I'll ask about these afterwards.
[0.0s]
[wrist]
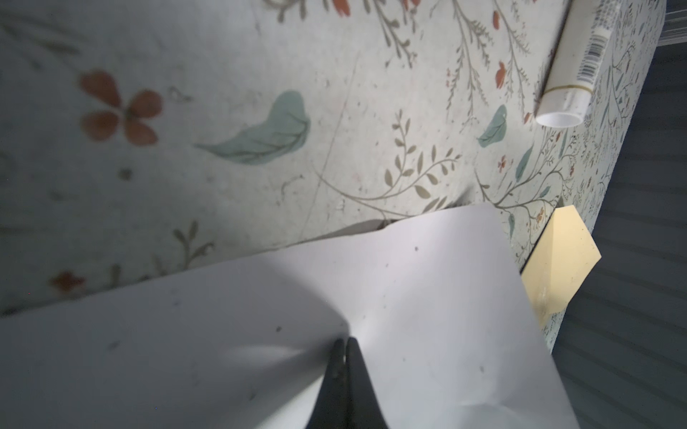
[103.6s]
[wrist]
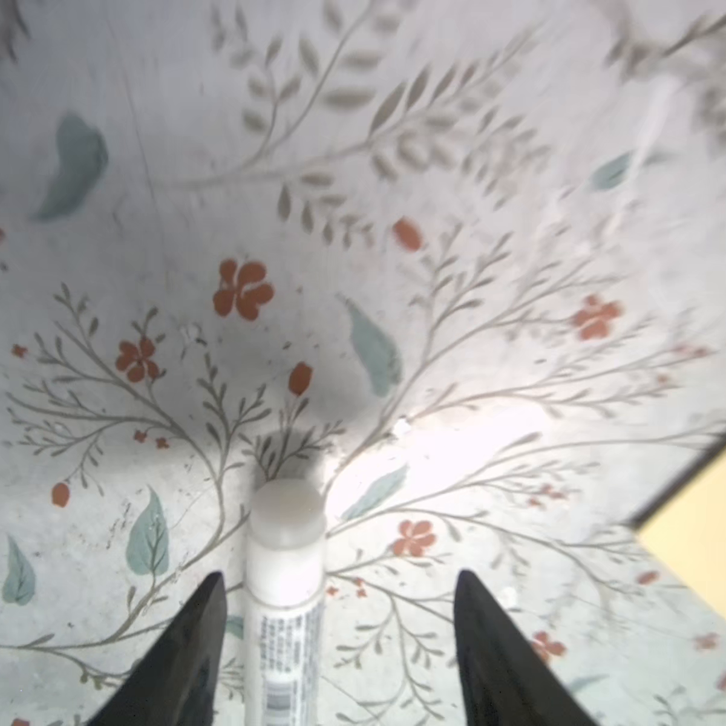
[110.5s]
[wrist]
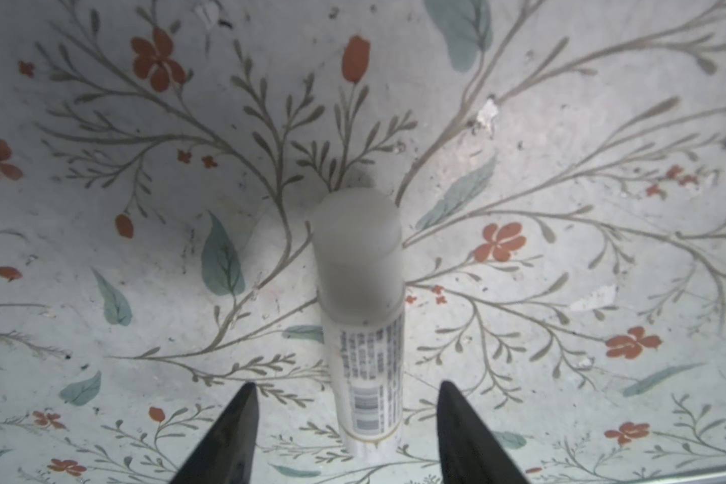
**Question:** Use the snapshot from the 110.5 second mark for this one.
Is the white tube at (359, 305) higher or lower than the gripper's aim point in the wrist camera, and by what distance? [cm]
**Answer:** up by 2.9

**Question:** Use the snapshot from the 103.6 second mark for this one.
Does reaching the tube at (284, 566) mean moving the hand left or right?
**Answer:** left

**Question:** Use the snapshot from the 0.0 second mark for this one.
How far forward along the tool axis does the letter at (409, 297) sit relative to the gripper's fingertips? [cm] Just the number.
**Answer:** 2.4

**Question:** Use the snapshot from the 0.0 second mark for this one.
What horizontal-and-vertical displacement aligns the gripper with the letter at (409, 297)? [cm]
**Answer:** right by 3.2 and up by 0.4

